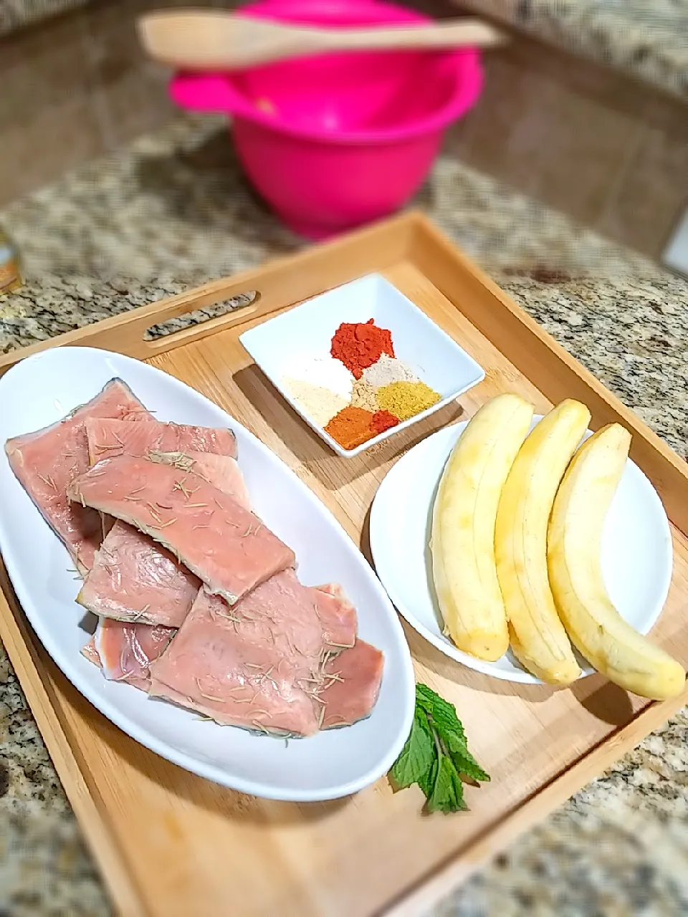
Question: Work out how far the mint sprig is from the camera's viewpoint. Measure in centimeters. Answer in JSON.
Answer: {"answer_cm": 65.4}

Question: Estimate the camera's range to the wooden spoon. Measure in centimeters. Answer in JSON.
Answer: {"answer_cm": 99.4}

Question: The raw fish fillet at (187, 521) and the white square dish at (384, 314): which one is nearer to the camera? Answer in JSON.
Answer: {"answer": "raw fish fillet"}

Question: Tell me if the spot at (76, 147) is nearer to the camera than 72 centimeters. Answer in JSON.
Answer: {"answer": false}

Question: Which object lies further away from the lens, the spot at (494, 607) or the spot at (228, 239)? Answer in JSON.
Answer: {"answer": "spot at (228, 239)"}

